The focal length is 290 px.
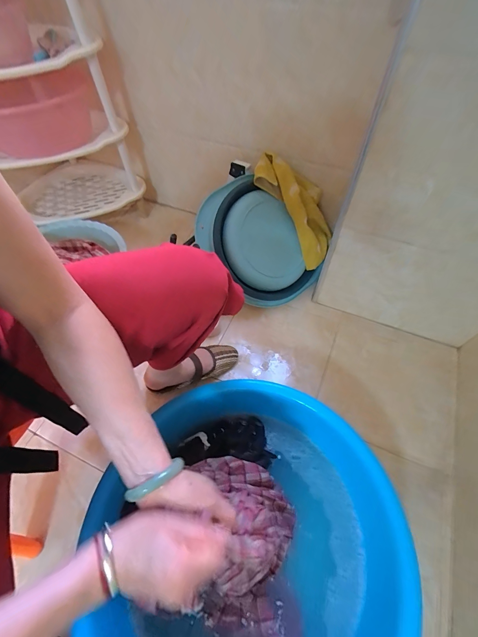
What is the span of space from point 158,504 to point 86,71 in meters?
1.108

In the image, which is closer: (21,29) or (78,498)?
(78,498)

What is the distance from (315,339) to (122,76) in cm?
92.9

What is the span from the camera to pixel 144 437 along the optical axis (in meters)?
0.315

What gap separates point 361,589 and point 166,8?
1237 mm

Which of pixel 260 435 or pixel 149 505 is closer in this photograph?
pixel 149 505

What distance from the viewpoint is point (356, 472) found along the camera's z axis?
52.3 centimetres

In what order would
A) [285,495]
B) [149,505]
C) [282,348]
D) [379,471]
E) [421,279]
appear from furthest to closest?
1. [282,348]
2. [421,279]
3. [285,495]
4. [379,471]
5. [149,505]

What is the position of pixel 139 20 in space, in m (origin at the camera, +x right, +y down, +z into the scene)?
(-0.245, -0.735, 0.706)

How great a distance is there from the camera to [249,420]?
0.611 metres

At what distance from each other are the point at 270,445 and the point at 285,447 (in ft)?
0.107

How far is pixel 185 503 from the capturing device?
0.307 meters

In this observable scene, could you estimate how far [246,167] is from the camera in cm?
79.0

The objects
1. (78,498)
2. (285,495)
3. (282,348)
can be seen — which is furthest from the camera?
(282,348)

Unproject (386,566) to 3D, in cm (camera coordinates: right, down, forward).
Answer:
(23.8, 40.2, 46.2)

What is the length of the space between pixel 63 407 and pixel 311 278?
696mm

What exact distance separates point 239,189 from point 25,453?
0.721 metres

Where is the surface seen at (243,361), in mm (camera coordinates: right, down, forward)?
(11, 119, 787)

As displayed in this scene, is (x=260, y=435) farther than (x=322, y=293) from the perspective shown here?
No

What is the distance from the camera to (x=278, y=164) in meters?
0.738

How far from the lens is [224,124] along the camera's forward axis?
32.27 inches

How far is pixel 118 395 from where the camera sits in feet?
1.022

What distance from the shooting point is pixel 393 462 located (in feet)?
2.097
